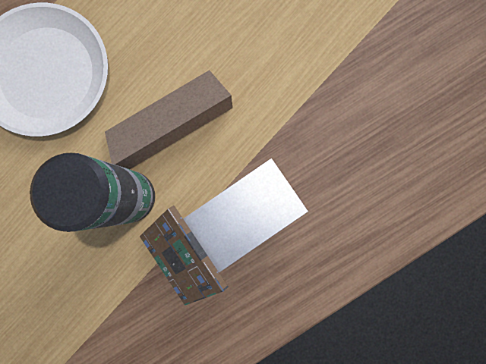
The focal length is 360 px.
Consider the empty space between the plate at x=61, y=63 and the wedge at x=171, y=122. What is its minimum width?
24 mm
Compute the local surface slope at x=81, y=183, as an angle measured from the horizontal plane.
0°
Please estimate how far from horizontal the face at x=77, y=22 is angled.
37°
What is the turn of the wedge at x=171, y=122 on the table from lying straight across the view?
31°
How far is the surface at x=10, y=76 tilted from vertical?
90°
